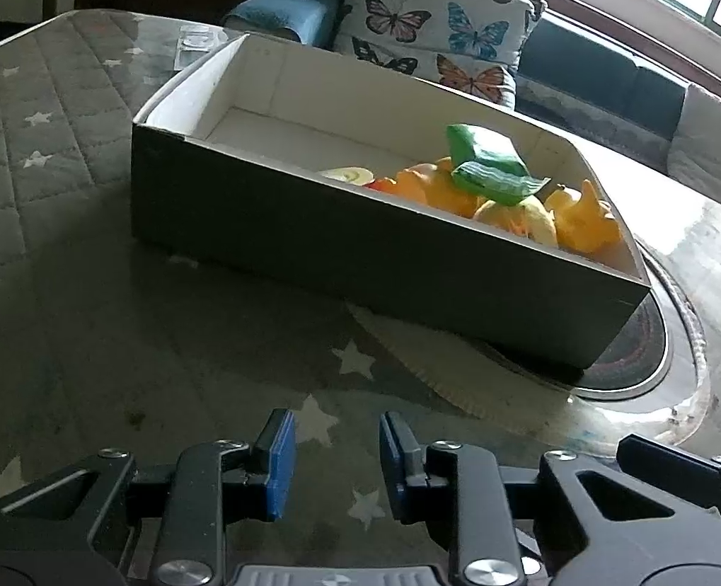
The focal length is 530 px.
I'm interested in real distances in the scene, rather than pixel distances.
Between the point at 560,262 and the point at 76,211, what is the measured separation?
26.6 centimetres

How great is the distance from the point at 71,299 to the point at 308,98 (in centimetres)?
24.4

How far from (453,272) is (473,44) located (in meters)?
1.49

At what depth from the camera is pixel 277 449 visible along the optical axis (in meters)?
0.11

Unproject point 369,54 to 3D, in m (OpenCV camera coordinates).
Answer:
(0.033, -0.732, 1.502)

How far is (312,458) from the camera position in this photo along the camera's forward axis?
0.20m

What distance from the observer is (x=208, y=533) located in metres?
0.07

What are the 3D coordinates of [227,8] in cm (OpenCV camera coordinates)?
(-55.7, -121.9, 196.7)

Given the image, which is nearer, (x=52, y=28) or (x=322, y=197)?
(x=322, y=197)

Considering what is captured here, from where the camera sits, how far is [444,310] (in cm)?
27.3

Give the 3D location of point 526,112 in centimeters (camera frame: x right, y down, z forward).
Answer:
(59.0, -63.6, 173.0)

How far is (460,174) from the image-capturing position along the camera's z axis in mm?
273

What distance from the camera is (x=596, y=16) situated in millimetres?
1918

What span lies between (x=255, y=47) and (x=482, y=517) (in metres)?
0.37

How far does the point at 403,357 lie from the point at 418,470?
0.15 m

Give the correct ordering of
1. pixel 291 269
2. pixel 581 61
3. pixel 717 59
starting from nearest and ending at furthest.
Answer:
1. pixel 291 269
2. pixel 581 61
3. pixel 717 59

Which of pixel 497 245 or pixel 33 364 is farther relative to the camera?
pixel 497 245

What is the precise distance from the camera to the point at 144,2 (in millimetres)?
1999

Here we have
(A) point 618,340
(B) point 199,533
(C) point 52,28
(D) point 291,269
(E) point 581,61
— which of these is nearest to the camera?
(B) point 199,533

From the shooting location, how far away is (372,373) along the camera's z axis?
0.25 meters

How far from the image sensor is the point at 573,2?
6.274ft

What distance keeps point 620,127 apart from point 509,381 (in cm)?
187.6

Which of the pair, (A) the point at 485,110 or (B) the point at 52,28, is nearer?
(A) the point at 485,110
